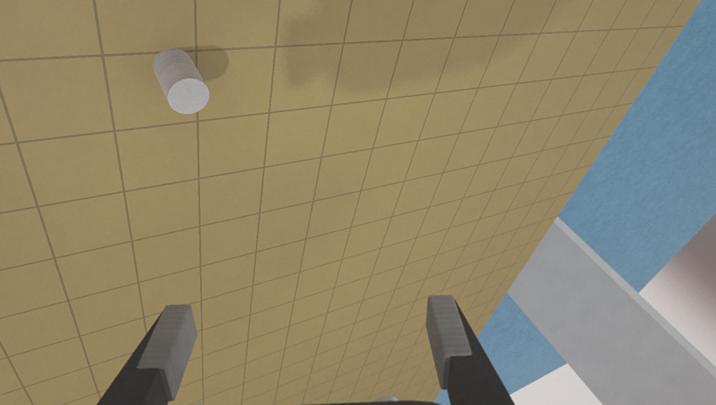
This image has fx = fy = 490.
The horizontal offset in the image from the tool tip to the cylinder is 56 millimeters to the left.
From the end effector fingertips to the point at (567, 55) it is 322 millimeters.
Aiming the tool tip at the point at (257, 13) without moving forward requires 28 millimeters to the left and 67 millimeters up.
According to the wrist camera, the cylinder sits relative to the claw's center line at 46 millimeters up.
The separation between the fingertips and the point at (315, 62) measures 162 millimeters.
Measured along the approach axis, the fingertips are short of the cylinder by 95 millimeters.
